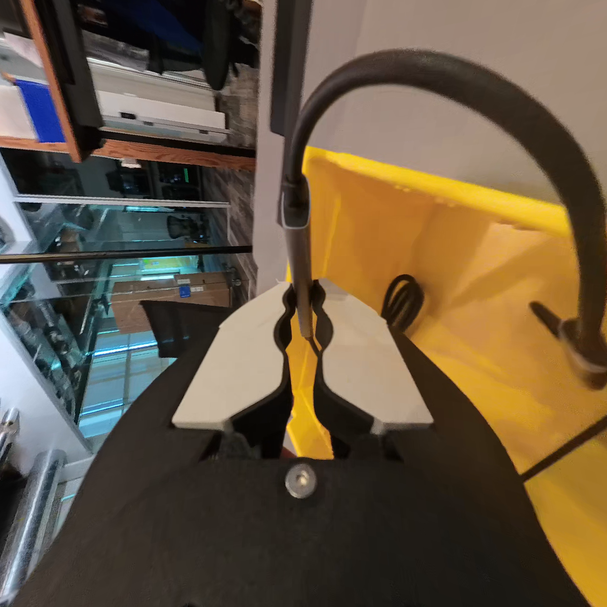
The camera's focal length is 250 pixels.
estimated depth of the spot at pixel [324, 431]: 22.1cm
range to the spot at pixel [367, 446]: 5.7cm
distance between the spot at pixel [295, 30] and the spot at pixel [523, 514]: 46.4cm
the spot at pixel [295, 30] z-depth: 31.4cm
